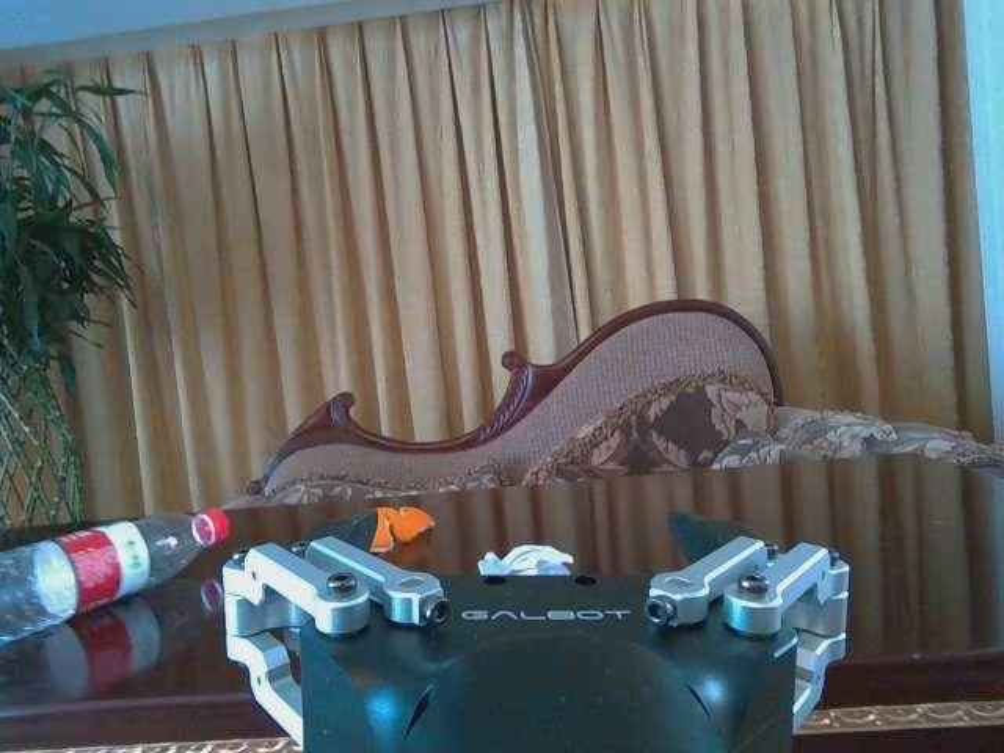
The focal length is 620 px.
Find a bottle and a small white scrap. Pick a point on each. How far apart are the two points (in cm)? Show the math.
Bottle: pixel (57, 579), depth ≈ 44.8 cm
Small white scrap: pixel (531, 557), depth ≈ 43.5 cm
Gap in the image plane ≈ 34.9 cm
Depth gap = 44.8 − 43.5 = 1.3 cm
Straight-line distance = √(gap in the image plane² + depth gap²) = √(34.9² + 1.3²) = 34.9 cm
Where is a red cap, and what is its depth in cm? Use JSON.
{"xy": [210, 526], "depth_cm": 56.9}
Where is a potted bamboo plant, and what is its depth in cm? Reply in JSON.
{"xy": [65, 259], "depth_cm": 196.5}
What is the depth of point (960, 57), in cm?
228.9
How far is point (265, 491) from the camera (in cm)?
195.3
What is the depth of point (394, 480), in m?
1.84
